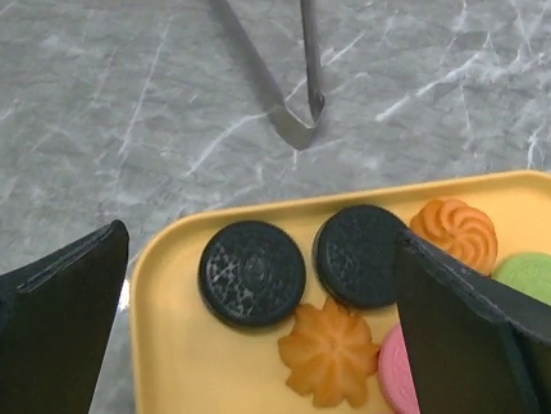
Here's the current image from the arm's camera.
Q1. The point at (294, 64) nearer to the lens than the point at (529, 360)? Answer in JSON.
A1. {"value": false}

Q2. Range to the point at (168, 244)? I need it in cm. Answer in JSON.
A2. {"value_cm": 22}

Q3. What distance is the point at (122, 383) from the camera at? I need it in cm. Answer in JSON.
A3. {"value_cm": 21}

